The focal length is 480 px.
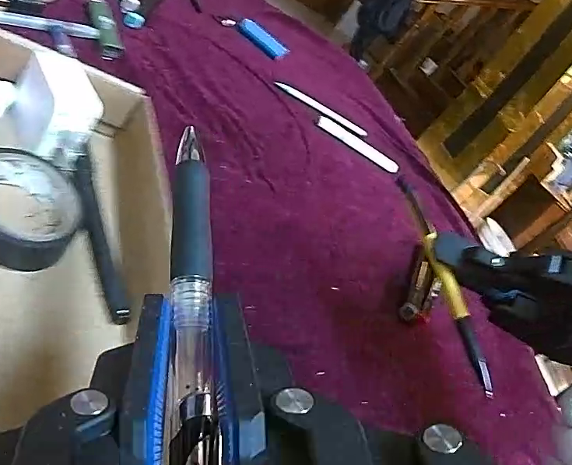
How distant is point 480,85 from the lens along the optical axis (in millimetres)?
2341

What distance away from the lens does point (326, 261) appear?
14.44 inches

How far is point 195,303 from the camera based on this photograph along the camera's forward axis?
113 millimetres

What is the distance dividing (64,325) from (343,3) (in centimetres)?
559.7

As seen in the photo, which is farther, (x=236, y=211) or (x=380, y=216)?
(x=380, y=216)

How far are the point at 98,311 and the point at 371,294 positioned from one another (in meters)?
0.24

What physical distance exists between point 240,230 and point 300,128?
222 millimetres

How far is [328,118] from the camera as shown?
0.59m

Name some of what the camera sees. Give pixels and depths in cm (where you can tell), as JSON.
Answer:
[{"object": "blue lighter", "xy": [263, 39], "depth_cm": 60.3}, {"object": "clear-barrel pen", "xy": [191, 249]}, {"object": "black tape roll", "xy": [22, 210], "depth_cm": 19.9}, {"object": "yellow pen", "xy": [454, 304]}, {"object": "cardboard tray", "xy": [151, 156], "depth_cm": 24.3}, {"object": "maroon tabletop", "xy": [271, 156], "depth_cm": 41.9}]

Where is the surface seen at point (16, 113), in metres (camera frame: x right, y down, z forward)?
(-0.144, -0.063, 0.222)

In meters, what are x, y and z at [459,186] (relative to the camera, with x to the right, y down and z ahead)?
(0.889, -0.211, 2.319)

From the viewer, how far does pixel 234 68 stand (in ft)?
1.64

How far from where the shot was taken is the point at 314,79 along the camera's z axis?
658 millimetres

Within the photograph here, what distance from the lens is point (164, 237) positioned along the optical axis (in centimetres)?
20.9

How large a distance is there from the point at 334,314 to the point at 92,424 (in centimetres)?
26.8

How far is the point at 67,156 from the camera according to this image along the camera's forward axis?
226mm

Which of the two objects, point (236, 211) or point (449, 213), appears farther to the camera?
point (449, 213)

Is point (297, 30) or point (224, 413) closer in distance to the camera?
point (224, 413)
